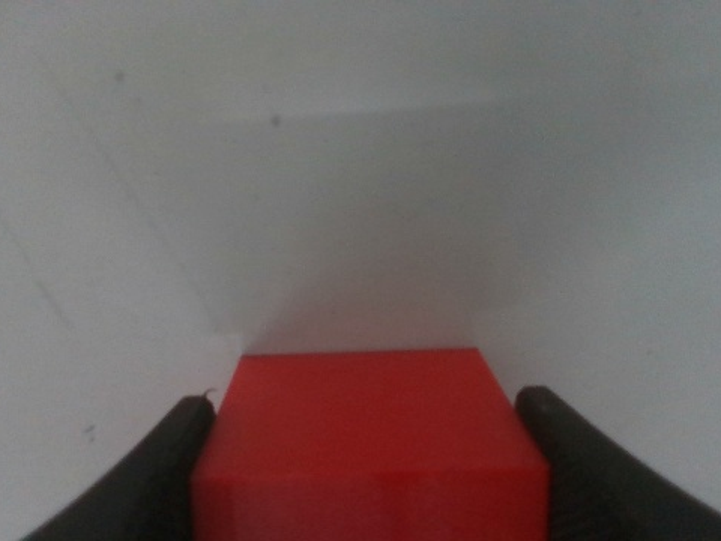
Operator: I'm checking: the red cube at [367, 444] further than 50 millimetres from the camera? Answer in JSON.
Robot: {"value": true}
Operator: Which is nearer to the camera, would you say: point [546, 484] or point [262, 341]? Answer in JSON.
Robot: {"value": "point [546, 484]"}
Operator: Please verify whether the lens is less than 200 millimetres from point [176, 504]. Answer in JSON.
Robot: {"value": true}
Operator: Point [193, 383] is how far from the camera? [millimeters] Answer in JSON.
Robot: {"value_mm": 144}
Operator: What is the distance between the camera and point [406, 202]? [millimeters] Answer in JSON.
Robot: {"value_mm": 139}
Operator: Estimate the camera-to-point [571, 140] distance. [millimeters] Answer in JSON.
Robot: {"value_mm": 138}
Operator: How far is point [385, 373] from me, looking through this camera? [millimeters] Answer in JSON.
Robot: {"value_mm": 131}
